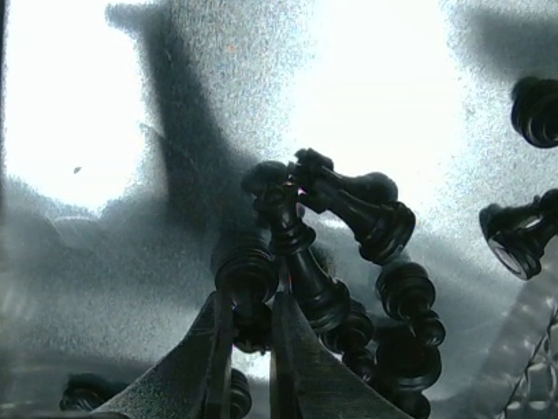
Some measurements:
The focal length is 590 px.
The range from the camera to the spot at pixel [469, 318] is 19 centimetres.
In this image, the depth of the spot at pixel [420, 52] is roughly 15 centimetres.
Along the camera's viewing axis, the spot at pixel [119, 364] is 18 centimetres out.
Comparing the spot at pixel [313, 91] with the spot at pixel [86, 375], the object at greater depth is the spot at pixel [86, 375].
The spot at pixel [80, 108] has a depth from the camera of 14 centimetres.
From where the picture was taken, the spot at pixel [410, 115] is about 15 centimetres away.
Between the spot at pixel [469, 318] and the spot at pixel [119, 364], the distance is 11 centimetres.
